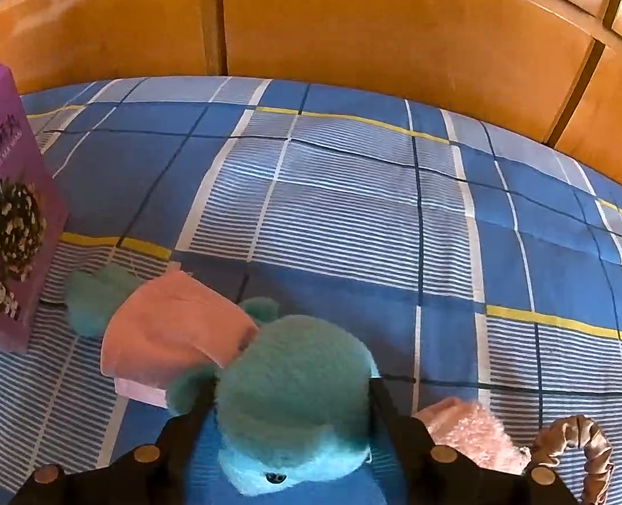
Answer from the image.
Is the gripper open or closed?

Open, with its jaws apart

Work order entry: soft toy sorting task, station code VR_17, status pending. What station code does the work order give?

VR_17

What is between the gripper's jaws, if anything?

The head of a teal plush toy is between the jaws.

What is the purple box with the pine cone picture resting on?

The purple box is on a blue checked cloth with white and yellow lines.

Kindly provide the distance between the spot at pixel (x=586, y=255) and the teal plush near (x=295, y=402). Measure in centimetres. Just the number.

27.2

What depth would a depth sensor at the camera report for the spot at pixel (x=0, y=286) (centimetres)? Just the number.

12.5

